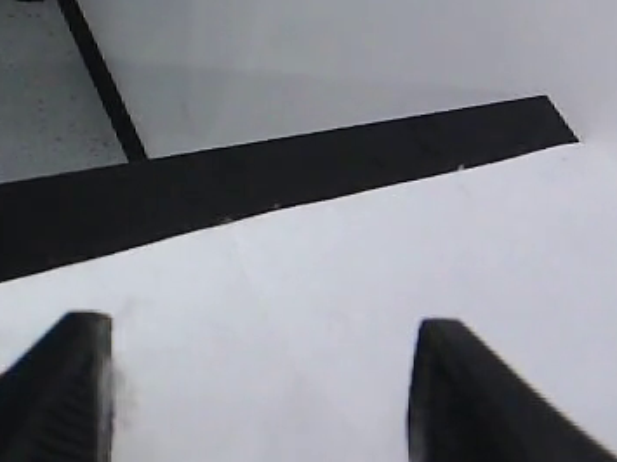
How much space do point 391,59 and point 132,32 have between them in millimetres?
603

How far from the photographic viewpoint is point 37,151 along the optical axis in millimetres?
1332

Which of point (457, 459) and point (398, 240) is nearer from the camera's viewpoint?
point (457, 459)

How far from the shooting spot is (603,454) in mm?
88

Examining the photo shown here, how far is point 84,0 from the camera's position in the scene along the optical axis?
4.943ft

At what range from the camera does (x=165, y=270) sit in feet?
1.668

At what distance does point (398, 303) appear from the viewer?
1.904 feet

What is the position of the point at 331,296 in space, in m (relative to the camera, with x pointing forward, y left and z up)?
(0.557, -0.014, -0.041)

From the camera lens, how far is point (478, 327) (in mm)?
603

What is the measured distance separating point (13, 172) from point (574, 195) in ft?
2.879

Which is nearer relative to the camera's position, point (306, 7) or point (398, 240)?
point (398, 240)

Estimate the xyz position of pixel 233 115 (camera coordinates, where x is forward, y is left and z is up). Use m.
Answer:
(1.203, 0.106, 0.164)

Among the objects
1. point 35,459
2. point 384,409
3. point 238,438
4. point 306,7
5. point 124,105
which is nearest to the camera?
point 35,459

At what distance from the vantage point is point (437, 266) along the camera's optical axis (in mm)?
615

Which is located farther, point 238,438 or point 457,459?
point 238,438

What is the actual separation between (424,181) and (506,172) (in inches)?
3.45

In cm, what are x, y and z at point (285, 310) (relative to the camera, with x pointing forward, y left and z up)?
(53.5, 1.4, -4.8)

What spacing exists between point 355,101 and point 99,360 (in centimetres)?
91.2

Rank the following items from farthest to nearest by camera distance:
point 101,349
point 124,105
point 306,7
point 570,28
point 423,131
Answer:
1. point 124,105
2. point 306,7
3. point 570,28
4. point 423,131
5. point 101,349

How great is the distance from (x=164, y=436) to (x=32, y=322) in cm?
9.2

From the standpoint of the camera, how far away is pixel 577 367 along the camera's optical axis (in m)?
0.626

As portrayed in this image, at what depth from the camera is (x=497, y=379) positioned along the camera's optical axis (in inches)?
3.96

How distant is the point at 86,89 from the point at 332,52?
0.593 metres
